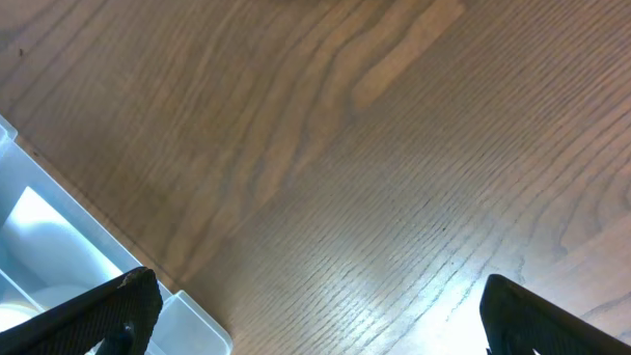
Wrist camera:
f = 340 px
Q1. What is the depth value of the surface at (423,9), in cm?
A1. 23 centimetres or so.

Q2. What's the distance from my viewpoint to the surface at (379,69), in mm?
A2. Approximately 239 millimetres.

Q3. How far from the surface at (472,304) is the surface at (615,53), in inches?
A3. The distance is about 8 inches.

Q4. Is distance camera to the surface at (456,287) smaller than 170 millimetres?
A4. no

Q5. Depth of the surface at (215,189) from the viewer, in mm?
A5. The depth is 277 millimetres.

